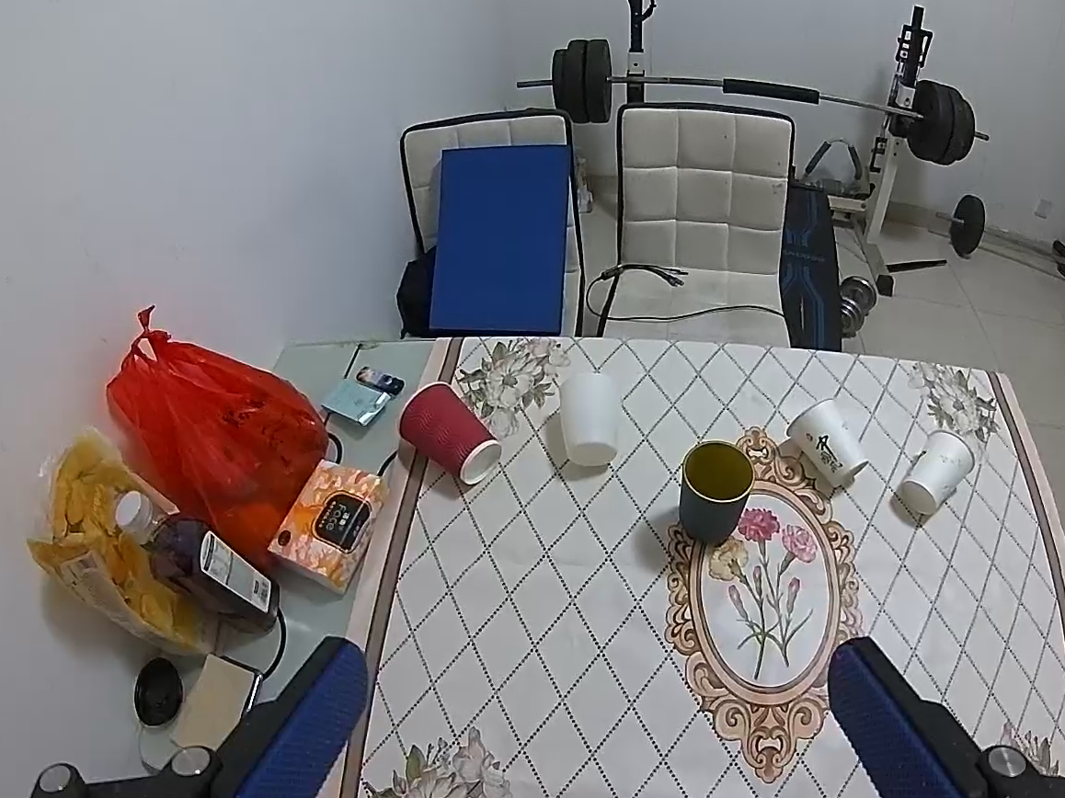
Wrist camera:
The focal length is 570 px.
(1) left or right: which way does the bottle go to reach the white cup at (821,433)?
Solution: right
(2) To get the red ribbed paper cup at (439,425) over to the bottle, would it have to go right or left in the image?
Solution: left
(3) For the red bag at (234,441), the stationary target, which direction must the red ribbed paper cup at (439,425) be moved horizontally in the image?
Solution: left
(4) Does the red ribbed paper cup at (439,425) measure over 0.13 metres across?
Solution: nope
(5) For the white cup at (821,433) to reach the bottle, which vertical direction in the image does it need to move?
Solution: down
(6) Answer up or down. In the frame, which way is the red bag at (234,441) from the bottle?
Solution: up
